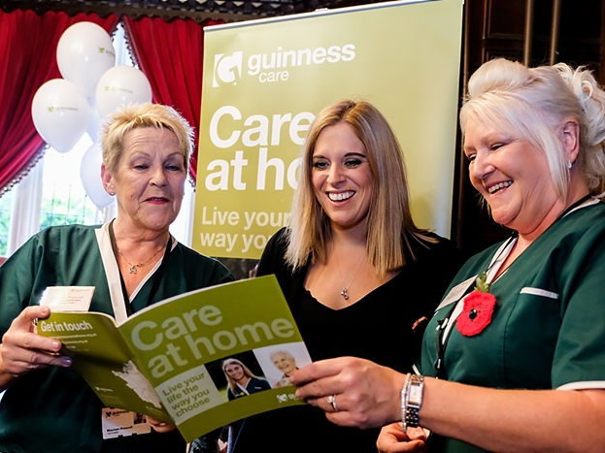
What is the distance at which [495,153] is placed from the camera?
118cm

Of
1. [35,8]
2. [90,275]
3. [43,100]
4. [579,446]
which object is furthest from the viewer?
[35,8]

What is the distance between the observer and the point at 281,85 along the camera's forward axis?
2517 mm

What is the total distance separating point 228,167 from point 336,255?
98 cm

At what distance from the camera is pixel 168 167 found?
5.41 ft

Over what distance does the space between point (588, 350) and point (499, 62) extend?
639mm

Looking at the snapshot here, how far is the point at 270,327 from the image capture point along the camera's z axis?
0.97 meters

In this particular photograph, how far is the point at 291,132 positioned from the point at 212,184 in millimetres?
452

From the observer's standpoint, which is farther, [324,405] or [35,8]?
[35,8]

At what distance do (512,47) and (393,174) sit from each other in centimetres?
147

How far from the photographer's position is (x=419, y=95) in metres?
2.27

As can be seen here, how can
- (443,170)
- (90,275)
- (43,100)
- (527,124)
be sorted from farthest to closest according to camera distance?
1. (43,100)
2. (443,170)
3. (90,275)
4. (527,124)

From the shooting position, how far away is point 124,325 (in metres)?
0.98

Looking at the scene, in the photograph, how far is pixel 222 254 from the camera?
2594 millimetres

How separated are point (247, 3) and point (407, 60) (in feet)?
10.9

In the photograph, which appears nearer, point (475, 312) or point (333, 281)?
point (475, 312)

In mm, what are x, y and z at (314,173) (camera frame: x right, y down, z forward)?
(36, -166, 1804)

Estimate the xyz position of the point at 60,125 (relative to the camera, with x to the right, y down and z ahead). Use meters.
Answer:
(-1.82, -0.76, 4.36)

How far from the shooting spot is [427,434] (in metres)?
1.36

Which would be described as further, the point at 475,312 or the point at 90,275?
the point at 90,275

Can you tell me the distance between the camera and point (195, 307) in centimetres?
95

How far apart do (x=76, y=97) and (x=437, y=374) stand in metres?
3.93

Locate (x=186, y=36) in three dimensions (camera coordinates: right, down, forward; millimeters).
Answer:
(-1044, -1719, 5242)
